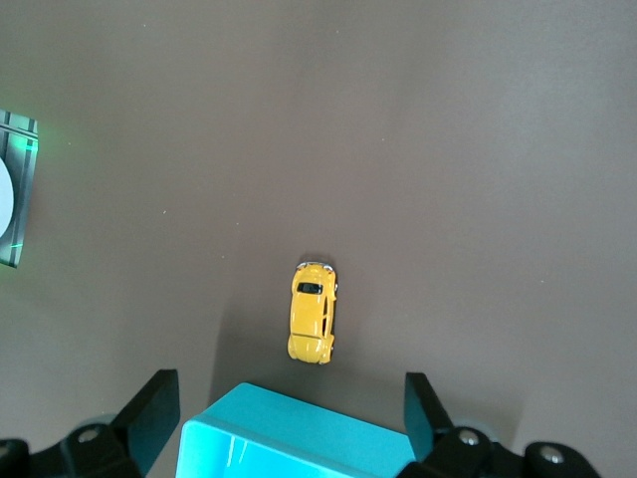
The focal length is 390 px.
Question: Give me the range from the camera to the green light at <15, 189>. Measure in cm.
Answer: ~50.3 cm.

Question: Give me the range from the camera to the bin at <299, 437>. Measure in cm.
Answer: ~35.7 cm.

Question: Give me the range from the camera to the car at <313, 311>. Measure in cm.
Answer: ~38.6 cm.

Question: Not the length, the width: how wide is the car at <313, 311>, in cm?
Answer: ~4.7 cm.

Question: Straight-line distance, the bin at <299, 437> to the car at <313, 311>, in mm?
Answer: ~117 mm.

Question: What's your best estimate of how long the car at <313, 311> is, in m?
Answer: ~0.107 m.

